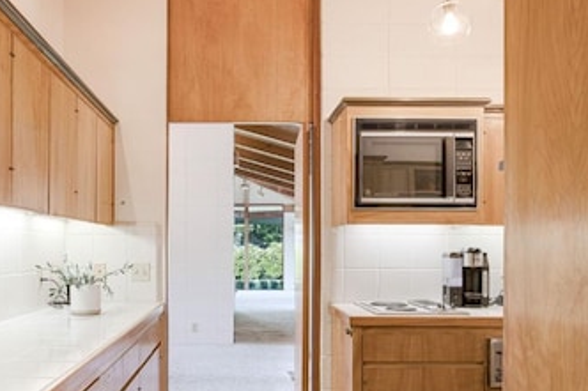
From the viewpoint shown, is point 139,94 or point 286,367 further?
point 286,367

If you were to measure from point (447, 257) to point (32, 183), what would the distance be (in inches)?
93.0

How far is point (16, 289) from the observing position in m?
2.63

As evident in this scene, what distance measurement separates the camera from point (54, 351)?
5.76 ft

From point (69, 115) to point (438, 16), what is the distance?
190 centimetres

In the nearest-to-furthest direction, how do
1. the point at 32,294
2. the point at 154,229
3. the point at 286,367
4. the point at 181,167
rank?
the point at 32,294 < the point at 154,229 < the point at 286,367 < the point at 181,167

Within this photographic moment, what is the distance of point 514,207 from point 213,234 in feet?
20.0

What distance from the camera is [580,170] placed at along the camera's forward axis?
910 mm

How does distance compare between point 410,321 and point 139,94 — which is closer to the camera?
point 410,321

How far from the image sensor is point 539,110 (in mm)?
1045

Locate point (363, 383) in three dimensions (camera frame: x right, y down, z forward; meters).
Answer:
(0.36, 0.98, 2.85)

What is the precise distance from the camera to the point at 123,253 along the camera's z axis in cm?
341

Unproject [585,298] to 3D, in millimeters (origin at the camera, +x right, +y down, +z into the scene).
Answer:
(432, 158, 874)

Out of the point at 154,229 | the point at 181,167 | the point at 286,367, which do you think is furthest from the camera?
the point at 181,167

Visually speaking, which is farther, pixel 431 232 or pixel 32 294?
pixel 431 232

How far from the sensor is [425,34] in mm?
3712

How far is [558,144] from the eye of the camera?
3.19 ft

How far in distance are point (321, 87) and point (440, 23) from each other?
86cm

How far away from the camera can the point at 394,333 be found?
2.88 meters

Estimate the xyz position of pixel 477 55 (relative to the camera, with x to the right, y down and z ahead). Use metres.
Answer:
(1.12, -0.85, 3.75)

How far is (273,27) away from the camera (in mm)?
3675

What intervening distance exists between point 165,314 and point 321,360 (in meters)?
1.04

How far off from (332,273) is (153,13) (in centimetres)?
198
